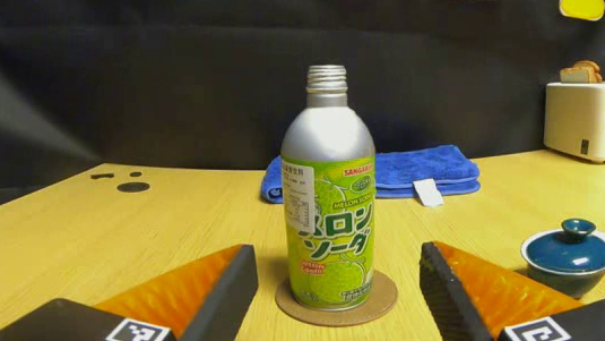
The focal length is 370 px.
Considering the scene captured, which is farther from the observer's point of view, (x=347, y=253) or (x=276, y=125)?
(x=276, y=125)

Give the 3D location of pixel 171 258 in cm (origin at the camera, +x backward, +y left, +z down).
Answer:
(-32.7, 12.5, 10.3)

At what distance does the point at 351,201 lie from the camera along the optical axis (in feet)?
0.702

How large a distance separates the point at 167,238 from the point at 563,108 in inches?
26.08

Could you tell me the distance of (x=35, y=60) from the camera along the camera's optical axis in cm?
45.7

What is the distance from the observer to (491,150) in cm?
57.1

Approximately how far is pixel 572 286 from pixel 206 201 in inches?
16.18

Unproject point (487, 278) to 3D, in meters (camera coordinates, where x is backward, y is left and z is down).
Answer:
(-0.111, -0.062, 0.047)

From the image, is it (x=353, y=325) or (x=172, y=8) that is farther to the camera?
(x=172, y=8)

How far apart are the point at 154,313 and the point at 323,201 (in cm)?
13.2

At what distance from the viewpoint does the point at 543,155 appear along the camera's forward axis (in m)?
0.562

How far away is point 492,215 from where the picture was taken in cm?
38.0

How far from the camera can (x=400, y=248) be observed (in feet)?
1.118

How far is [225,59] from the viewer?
18.63 inches

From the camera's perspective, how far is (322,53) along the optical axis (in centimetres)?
47.6

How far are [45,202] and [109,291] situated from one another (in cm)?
26.2

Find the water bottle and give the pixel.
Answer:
(328,198)

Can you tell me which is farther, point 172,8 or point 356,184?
point 172,8
